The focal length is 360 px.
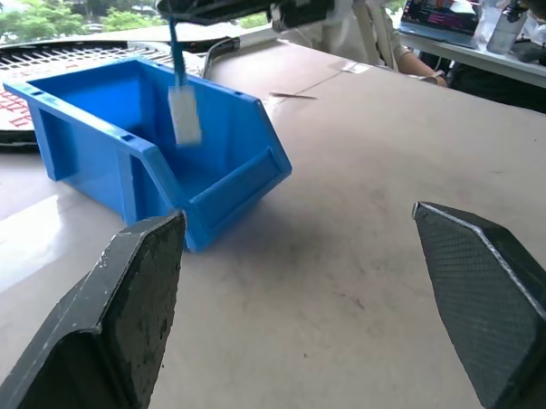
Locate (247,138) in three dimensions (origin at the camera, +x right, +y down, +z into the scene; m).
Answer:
(-0.019, -0.048, 0.261)

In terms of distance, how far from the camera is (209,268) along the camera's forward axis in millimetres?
226

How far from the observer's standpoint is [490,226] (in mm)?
75

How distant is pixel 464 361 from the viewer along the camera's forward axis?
78 mm

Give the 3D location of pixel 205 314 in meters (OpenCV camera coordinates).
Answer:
(-0.038, 0.062, 0.200)

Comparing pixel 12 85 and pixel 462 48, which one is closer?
pixel 12 85

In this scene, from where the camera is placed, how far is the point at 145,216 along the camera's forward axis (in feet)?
0.72

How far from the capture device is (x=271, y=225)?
0.27m

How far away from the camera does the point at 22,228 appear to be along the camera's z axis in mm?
231

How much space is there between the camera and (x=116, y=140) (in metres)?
0.19

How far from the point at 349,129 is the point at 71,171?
30.2 centimetres

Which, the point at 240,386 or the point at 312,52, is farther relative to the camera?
the point at 312,52

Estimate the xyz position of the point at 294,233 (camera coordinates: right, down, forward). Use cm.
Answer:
(1.6, 2.1, 26.3)

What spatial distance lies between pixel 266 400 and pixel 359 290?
91 mm

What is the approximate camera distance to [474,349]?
74mm

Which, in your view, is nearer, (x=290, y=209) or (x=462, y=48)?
(x=290, y=209)

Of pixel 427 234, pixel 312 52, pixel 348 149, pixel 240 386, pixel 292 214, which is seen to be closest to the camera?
pixel 427 234

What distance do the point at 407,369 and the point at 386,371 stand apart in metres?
0.01

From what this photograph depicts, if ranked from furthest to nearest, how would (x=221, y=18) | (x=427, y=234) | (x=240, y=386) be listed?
1. (x=221, y=18)
2. (x=240, y=386)
3. (x=427, y=234)

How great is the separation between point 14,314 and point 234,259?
0.404 feet

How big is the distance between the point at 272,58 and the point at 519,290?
61.7 centimetres

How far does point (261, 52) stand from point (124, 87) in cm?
39.9

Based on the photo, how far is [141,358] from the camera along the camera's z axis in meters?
0.07
